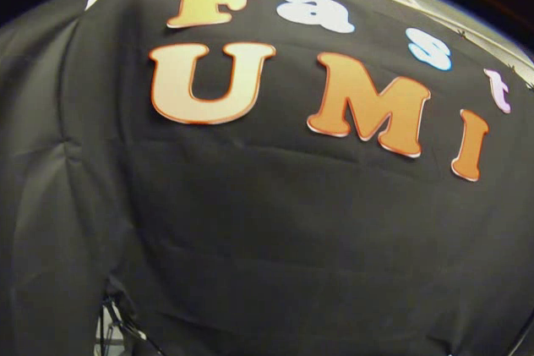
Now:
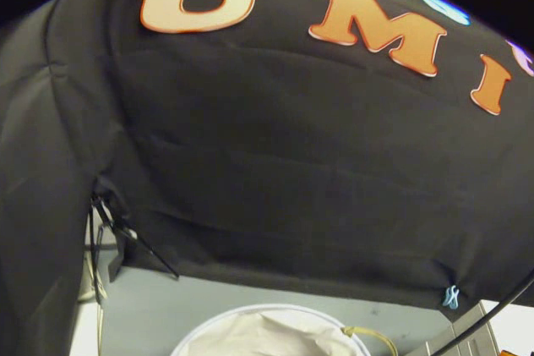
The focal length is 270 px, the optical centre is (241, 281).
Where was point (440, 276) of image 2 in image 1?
[436, 348]
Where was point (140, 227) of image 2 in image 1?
[148, 328]
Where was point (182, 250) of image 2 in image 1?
[188, 350]
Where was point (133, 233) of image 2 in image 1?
[141, 334]
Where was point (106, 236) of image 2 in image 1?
[114, 333]
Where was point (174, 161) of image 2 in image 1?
[183, 265]
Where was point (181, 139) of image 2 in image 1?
[190, 245]
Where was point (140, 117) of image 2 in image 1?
[152, 221]
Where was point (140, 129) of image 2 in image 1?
[152, 233]
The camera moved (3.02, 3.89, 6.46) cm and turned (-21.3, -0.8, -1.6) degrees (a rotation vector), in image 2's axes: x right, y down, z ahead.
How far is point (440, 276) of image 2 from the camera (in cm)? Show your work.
Match in image 1: (436, 348)
Lens distortion: too large to triangulate
Estimated depth ≈ 108.4 cm
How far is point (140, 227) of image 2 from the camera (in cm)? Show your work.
Match in image 1: (148, 328)
Lens distortion: too large to triangulate
Estimated depth ≈ 99.0 cm
